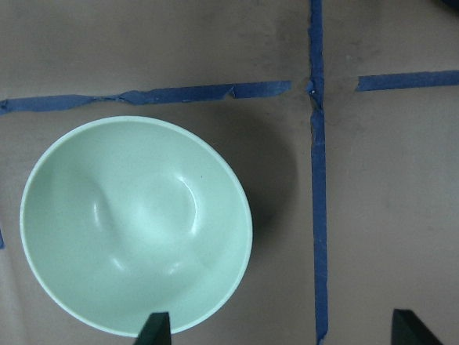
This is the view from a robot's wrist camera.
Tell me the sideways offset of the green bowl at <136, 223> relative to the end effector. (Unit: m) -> About 0.097 m to the left.
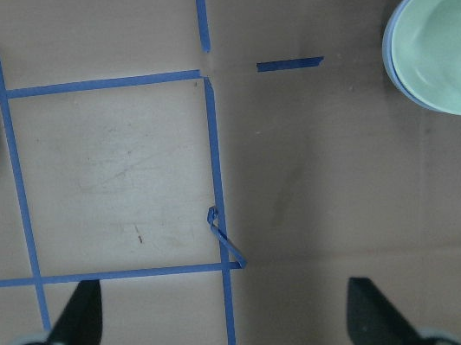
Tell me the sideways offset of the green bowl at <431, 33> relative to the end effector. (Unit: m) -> About 0.238 m to the right.
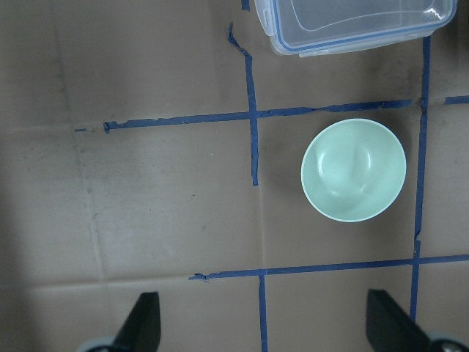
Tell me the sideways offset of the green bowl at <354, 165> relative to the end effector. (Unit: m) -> About 0.155 m to the right.
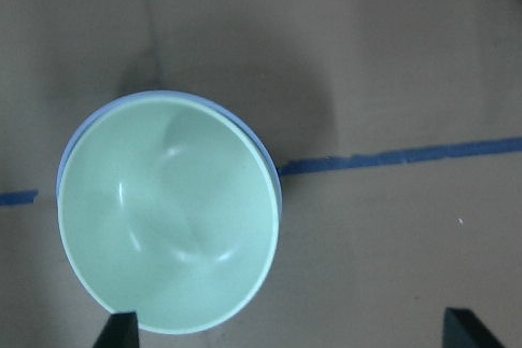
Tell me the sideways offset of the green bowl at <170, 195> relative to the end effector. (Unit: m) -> About 0.068 m to the left.
